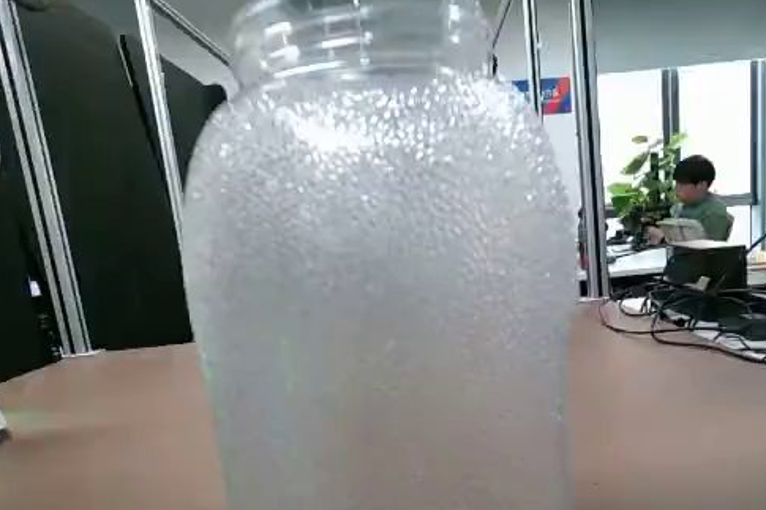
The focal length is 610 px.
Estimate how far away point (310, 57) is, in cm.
10.7
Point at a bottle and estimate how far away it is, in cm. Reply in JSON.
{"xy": [379, 226], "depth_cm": 10.5}
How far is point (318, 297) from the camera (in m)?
0.108
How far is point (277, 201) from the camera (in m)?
0.106
